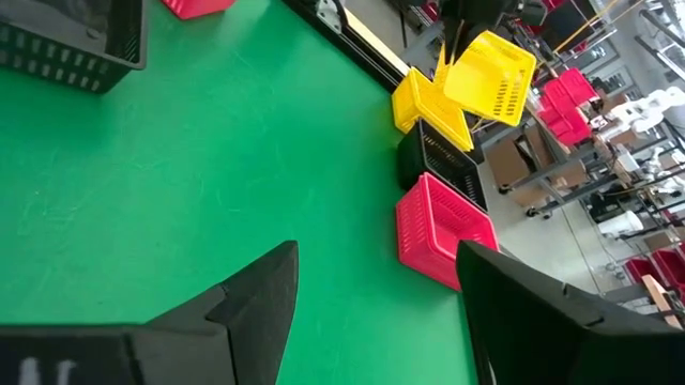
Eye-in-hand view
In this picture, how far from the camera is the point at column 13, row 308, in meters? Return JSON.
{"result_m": 0.173}

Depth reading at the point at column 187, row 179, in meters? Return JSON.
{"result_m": 0.274}

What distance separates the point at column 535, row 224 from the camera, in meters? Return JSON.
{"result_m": 3.530}

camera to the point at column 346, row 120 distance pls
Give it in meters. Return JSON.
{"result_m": 0.486}

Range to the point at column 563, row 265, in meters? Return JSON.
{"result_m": 3.497}

